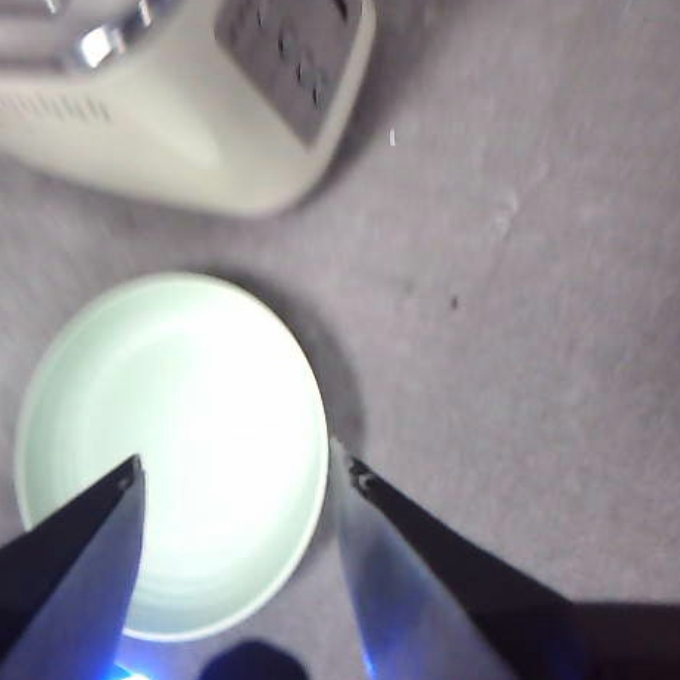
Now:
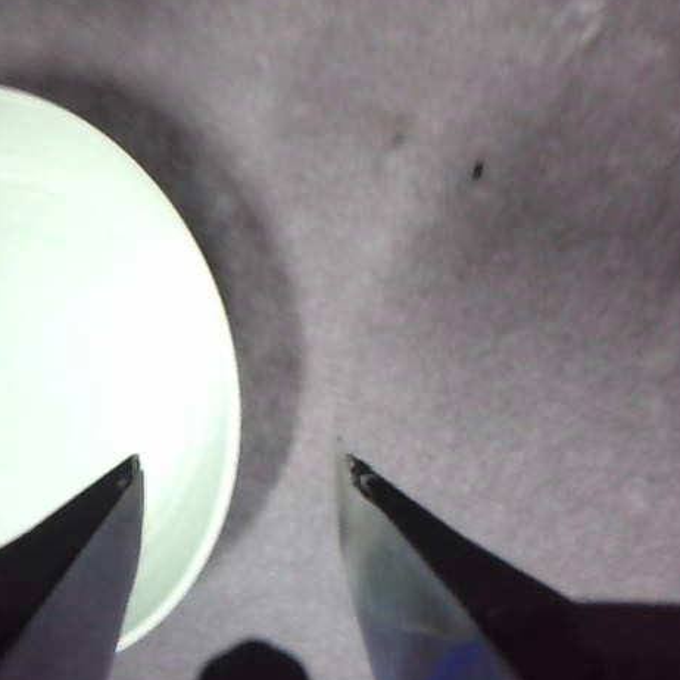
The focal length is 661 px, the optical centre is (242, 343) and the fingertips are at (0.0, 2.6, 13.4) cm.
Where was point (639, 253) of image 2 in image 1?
[548, 339]
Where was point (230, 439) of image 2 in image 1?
[321, 474]
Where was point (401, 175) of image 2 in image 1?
[412, 310]
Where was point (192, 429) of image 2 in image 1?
[296, 467]
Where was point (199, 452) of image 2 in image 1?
[299, 487]
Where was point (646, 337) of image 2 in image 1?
[561, 385]
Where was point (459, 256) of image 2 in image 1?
[448, 350]
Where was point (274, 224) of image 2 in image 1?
[342, 341]
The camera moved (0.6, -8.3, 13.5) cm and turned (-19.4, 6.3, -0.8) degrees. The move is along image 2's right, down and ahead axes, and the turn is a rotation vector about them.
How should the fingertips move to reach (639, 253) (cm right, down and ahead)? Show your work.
Same point in image 1: (548, 339)
Lens distortion: small
Without the rotation = (548, 339) rotated by (19.4, -6.3, 0.8) degrees = (480, 115)
Shift in x = 480 - 639 = -159 px
Pixels from centre = 480 - 242 = 238 px
Depth = (focal length * move right - pixels from centre * move ahead) / shift = (661 * 0.6 - 238 * 13.5) / (-159) = (396.6 - 3213) / (-159) = -2816.4 / (-159) = 17.7 cm
Right of the camera = (x - centre x) * depth / focal length = (639 - 242) * 17.7 / 661 = 10.6 cm
Down from the camera = (y - centre y) * depth / focal length = (253 - 343) * 17.7 / 661 = -2.4 cm
From the fingertips = (right, down, depth) - fingertips = (10.6, -2.4, 17.7) - (0.0, 2.6, 13.4) = (10.6, -5.0, 4.3) cm
If I closed now, would that point be between the fingertips? no
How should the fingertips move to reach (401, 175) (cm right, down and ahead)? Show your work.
Same point in image 1: (412, 310)
Lens distortion: small
Without the rotation = (412, 310) rotated by (19.4, -6.3, 0.8) degrees = (348, 78)
Shift in y = 78 - 175 = -97 px
Pixels from centre = 78 - 343 = -265 px
Depth = (focal length * move down - pixels from centre * move ahead) / shift = (661 * (-8.3) - (-265) * 13.5) / (-97) = (-5486.3 - (-3577.5)) / (-97) = -1908.8 / (-97) = 19.7 cm
Right of the camera = (x - centre x) * depth / focal length = (401 - 242) * 19.7 / 661 = 4.7 cm
Down from the camera = (y - centre y) * depth / focal length = (175 - 343) * 19.7 / 661 = -5.0 cm
From the fingertips = (right, down, depth) - fingertips = (4.7, -5.0, 19.7) - (0.0, 2.6, 13.4) = (4.7, -7.6, 6.3) cm
If I closed now, would that point be between the fingertips? no
